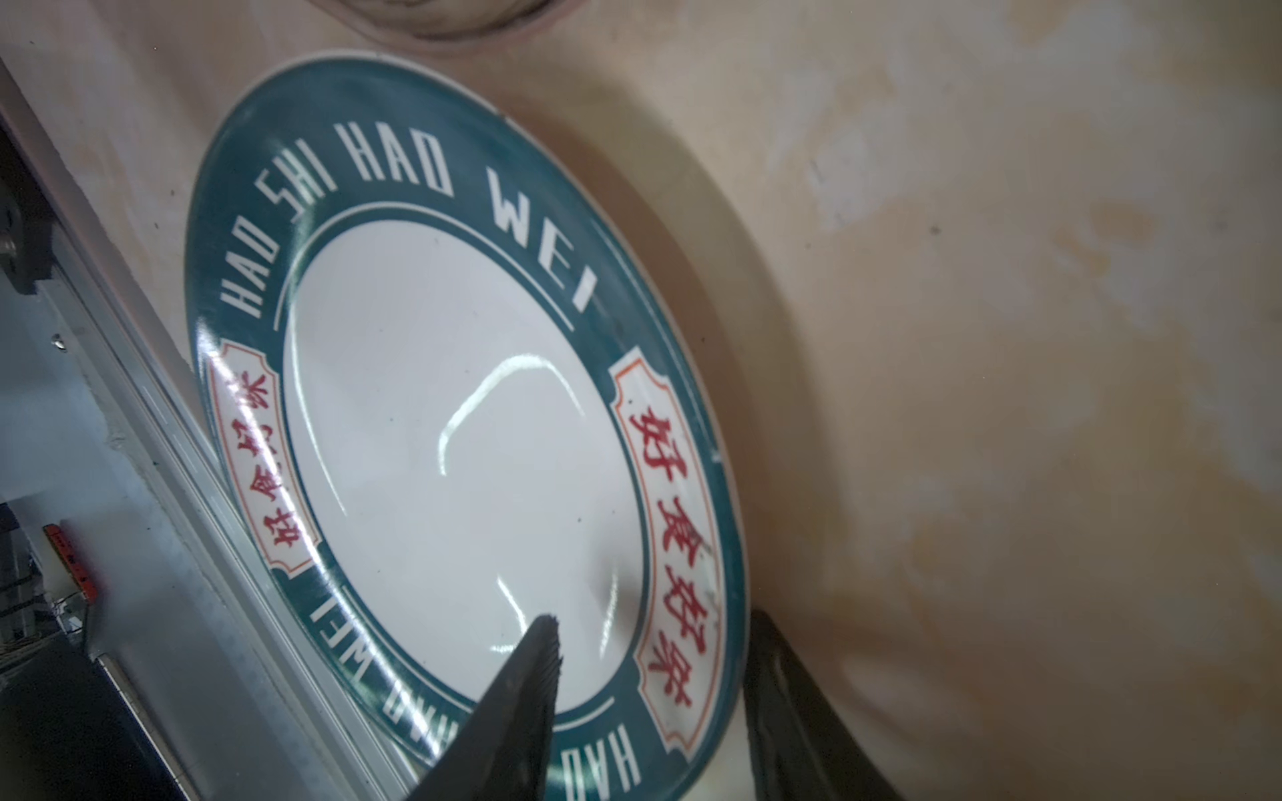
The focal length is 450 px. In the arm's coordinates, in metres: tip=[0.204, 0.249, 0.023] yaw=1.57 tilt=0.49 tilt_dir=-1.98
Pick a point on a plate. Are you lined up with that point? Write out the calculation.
Plate: at (465, 429)
Spot straight below the gripper: (647, 630)
Offset right in the picture ≈ -0.055 m
Offset up in the picture ≈ 0.032 m
Picture right, in the arm's axes = (cos(yaw), sin(yaw)) = (cos(1.57), sin(1.57)) = (0.001, 1.000)
Picture up, in the arm's axes = (-sin(yaw), cos(yaw)) = (-1.000, 0.001)
Move = offset right × picture right + offset up × picture up = -0.055 × (0.001, 1.000) + 0.032 × (-1.000, 0.001) = (-0.032, -0.055) m
Target = tip + move = (0.204, 0.249) + (-0.032, -0.055) = (0.172, 0.194) m
Length of the move = √((-0.032)² + (-0.055)²) = 0.064 m
Lined up (within 0.02 m)? 0.064 ≥ 0.02, so no
